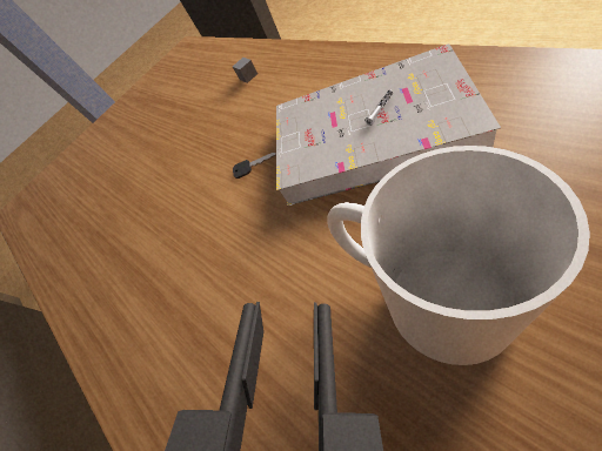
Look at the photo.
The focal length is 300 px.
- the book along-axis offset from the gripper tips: 19.5cm
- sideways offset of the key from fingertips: left: 6.6cm
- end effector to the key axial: 25.6cm
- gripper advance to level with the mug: 8.8cm
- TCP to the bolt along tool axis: 22.1cm
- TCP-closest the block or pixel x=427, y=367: pixel x=427, y=367
